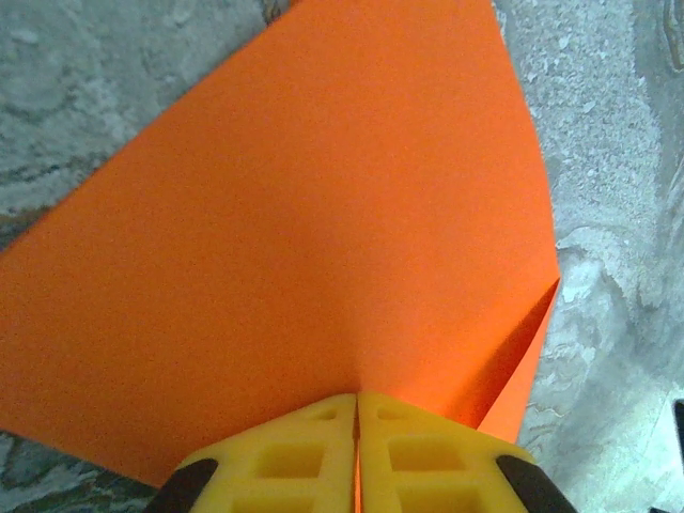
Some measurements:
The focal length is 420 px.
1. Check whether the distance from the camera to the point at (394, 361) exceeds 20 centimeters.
no
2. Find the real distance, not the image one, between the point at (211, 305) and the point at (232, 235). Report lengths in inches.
0.5 inches
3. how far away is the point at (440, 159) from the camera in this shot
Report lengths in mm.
85 millimeters
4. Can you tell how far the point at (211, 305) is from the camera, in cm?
6.6 centimeters
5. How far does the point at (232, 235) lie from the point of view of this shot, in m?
0.064 meters
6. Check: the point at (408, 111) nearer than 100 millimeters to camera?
yes
